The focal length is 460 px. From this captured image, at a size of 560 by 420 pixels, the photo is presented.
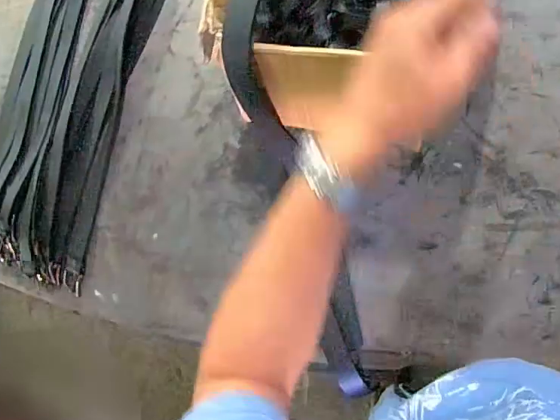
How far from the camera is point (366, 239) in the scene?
1.983 feet

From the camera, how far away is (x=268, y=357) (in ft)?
1.13

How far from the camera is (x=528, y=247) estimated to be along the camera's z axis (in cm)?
53.3

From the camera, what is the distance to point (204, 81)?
0.73 metres

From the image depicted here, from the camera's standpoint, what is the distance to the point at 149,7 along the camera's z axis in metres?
0.78

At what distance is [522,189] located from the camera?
541mm

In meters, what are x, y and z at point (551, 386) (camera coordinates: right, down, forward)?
(0.249, 0.179, 0.368)

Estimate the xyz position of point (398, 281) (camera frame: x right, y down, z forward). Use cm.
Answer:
(15.2, 9.5, 58.8)

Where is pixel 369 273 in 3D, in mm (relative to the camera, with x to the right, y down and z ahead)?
(115, 85, 601)

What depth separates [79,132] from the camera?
0.78 meters

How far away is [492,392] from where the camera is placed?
1.234 feet

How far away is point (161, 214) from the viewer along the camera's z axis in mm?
748
